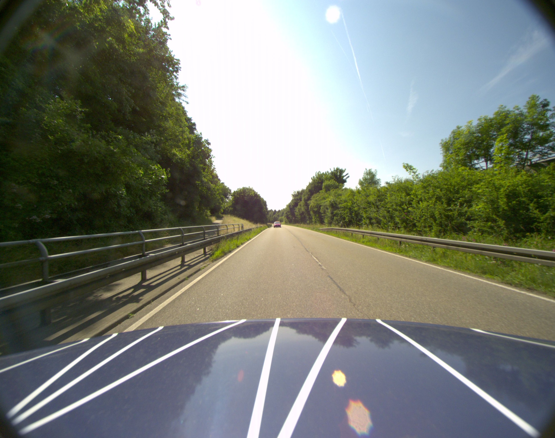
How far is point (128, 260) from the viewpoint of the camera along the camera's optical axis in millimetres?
7392

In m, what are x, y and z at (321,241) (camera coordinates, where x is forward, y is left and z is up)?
(14.46, -3.16, -1.49)

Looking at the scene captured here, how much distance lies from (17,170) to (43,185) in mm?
619

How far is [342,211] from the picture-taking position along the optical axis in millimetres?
22642

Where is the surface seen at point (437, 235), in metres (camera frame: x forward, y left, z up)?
(10.00, -8.18, -0.73)

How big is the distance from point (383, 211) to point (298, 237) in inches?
283

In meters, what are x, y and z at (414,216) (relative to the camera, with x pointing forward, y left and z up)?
(11.39, -7.94, 0.25)

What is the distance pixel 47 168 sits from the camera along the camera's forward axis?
5.01 metres

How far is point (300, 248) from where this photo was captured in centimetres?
1095

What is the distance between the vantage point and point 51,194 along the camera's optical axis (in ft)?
16.5

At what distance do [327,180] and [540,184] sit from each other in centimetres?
3780

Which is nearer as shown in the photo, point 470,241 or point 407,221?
point 470,241

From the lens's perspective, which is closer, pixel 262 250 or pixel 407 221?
pixel 262 250

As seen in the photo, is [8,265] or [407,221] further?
[407,221]

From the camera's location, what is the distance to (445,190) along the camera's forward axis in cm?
1005

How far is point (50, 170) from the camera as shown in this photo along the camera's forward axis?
504cm

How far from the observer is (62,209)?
552 centimetres

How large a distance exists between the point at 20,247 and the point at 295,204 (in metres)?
62.3

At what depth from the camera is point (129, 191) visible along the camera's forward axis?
8.71 m

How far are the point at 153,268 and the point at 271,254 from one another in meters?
5.48

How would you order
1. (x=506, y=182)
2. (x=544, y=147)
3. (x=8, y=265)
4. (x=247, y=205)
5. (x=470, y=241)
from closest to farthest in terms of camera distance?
(x=8, y=265), (x=470, y=241), (x=506, y=182), (x=544, y=147), (x=247, y=205)

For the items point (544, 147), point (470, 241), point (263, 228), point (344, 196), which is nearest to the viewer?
point (470, 241)

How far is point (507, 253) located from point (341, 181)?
38772mm
